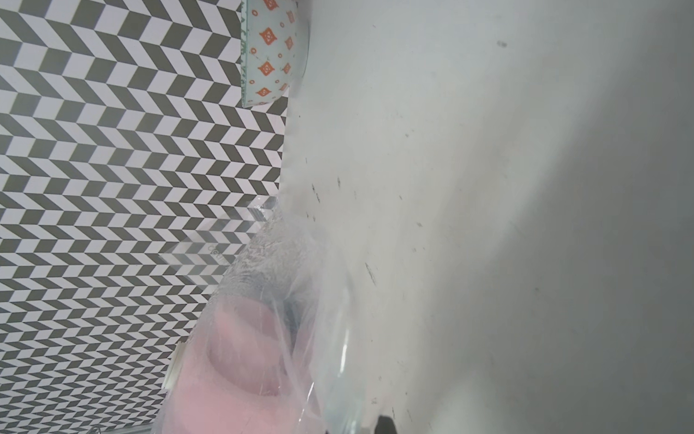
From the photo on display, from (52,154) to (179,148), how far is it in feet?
0.49

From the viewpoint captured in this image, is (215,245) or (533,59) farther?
(215,245)

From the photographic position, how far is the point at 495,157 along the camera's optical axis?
0.10 m

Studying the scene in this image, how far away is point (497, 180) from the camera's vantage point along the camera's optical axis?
3.82 inches

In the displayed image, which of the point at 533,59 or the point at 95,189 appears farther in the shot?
the point at 95,189

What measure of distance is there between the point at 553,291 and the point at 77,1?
452 mm

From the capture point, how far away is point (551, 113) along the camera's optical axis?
83mm

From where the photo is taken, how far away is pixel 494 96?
0.326 ft

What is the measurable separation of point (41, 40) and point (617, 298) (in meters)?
0.49

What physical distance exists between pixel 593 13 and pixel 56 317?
2.449 feet

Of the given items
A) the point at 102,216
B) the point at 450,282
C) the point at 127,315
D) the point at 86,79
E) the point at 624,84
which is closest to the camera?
the point at 624,84

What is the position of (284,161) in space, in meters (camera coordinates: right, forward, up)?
(-0.076, 0.370, 0.060)

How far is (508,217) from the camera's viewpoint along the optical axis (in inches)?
3.65

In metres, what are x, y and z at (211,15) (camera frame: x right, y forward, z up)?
(-0.153, 0.354, 0.209)

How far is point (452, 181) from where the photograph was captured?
0.378 feet

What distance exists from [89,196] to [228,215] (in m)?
0.19

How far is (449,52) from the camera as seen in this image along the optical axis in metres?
0.12

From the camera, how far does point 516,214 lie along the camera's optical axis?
91mm

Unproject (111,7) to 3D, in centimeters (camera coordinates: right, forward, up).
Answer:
(-24.5, 32.1, 20.1)

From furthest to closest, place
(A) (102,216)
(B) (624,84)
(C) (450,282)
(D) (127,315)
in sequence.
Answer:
(D) (127,315)
(A) (102,216)
(C) (450,282)
(B) (624,84)

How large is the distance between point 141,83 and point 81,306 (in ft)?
1.32

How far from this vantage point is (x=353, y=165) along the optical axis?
19.8 centimetres
